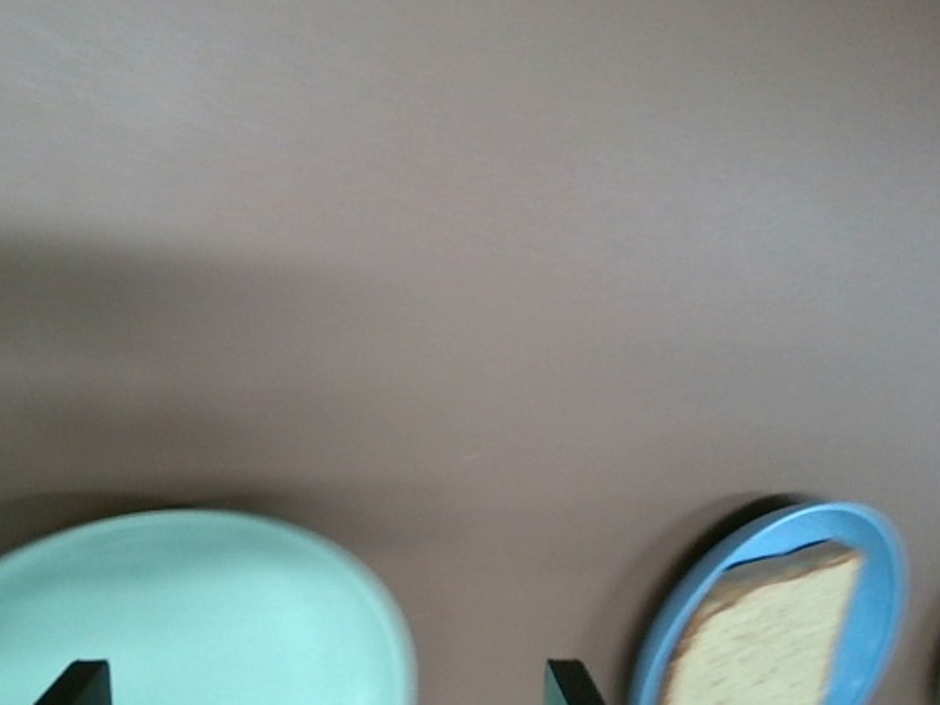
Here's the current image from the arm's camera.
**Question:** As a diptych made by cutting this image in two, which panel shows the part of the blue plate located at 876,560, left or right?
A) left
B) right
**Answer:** B

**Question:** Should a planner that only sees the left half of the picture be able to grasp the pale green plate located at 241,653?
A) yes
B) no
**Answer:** A

